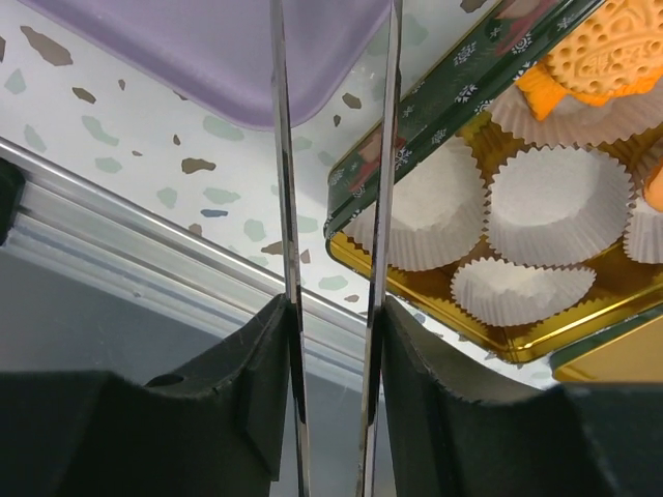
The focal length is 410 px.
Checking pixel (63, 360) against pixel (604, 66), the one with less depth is pixel (604, 66).
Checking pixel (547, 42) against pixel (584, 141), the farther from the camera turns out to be pixel (584, 141).
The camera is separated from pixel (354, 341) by 341 millimeters.
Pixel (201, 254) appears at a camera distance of 270 millimeters.
